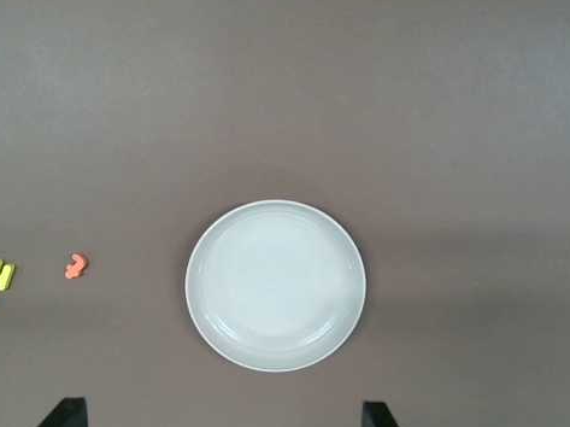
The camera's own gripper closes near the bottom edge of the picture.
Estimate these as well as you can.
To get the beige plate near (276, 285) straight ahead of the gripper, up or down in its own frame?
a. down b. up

a

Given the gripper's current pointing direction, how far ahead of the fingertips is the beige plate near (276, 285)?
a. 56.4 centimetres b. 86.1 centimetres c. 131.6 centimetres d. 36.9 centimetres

d

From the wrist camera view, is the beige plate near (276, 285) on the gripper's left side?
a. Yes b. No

b

